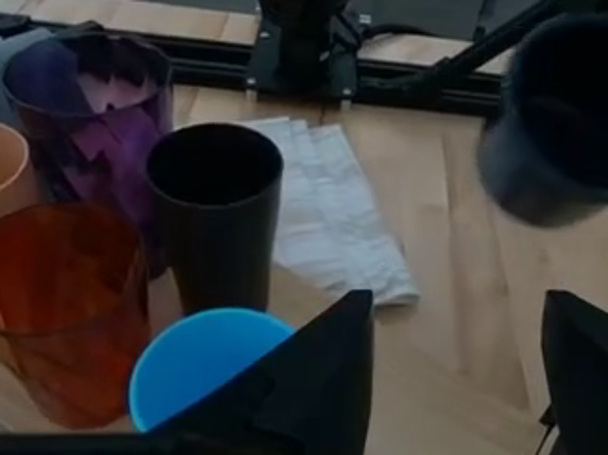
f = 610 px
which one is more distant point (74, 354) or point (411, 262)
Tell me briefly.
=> I think point (411, 262).
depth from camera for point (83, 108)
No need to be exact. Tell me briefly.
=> Around 42 centimetres.
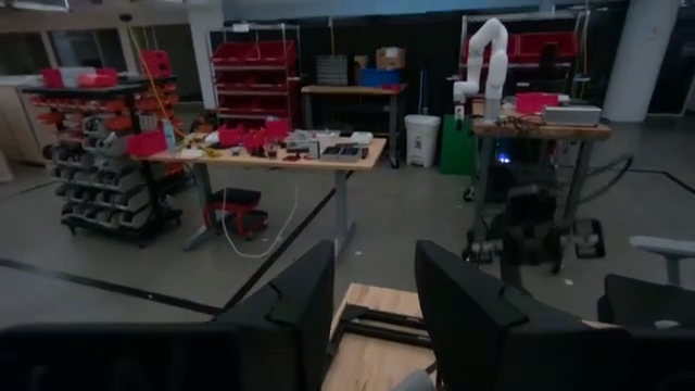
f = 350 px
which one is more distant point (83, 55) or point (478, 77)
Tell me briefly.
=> I think point (83, 55).
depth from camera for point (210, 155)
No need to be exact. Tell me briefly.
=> Around 263 centimetres.
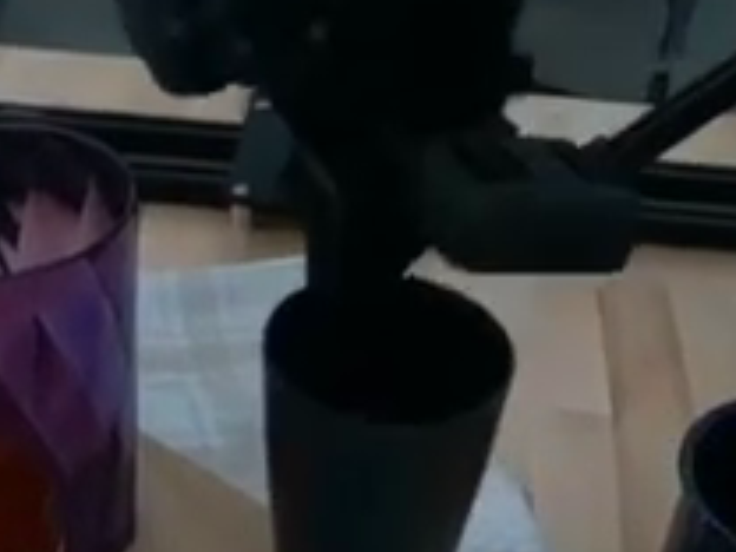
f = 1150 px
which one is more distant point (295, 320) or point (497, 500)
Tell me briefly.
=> I think point (497, 500).
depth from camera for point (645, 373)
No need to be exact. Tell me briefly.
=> Around 64 centimetres.
